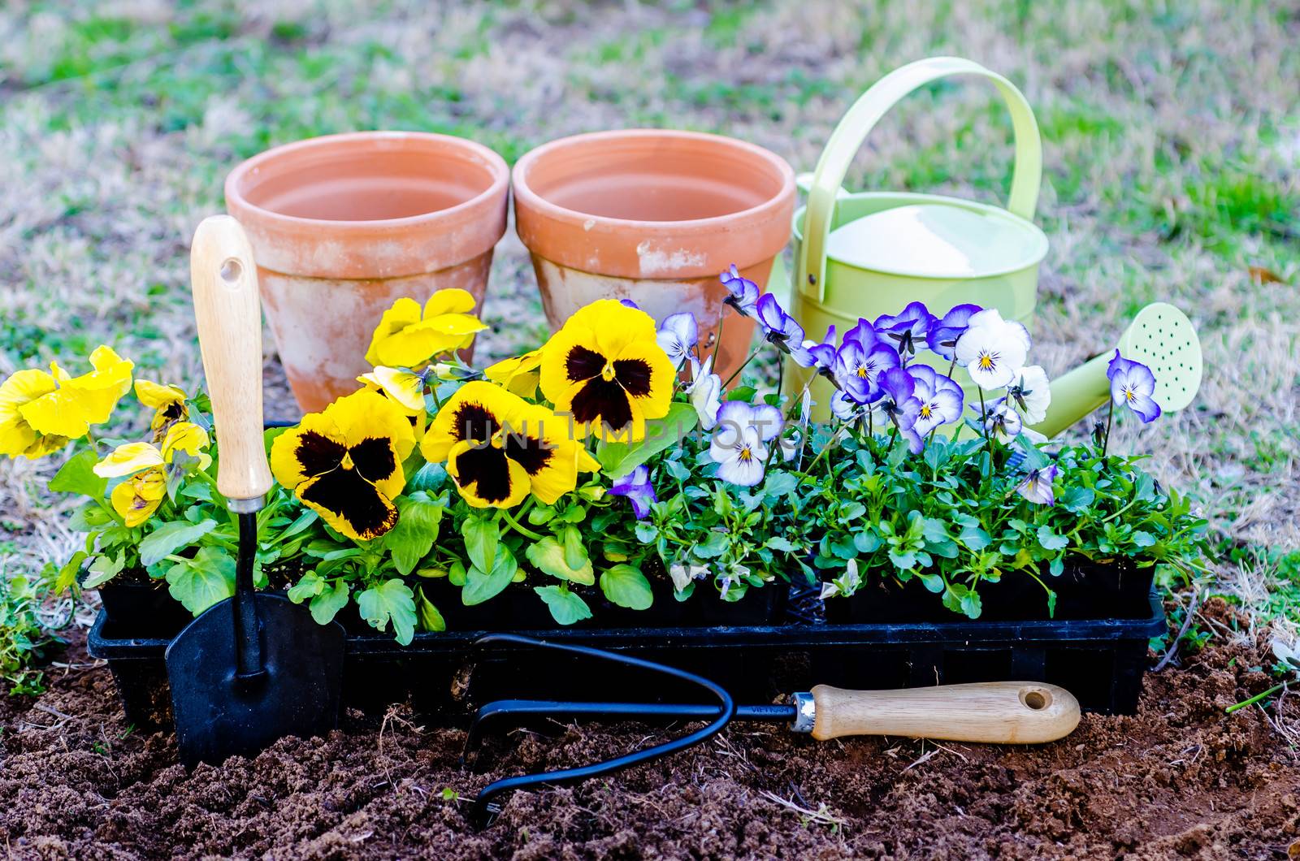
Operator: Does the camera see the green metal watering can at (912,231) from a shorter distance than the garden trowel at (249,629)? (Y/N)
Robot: N
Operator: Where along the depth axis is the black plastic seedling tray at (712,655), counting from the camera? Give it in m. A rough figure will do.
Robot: 0.90 m
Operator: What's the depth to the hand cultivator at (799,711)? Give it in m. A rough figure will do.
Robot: 0.87 m
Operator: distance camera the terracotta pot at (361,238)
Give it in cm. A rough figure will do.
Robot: 99 cm
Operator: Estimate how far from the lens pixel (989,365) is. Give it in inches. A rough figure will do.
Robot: 34 in
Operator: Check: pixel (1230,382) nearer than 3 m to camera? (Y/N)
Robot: Y
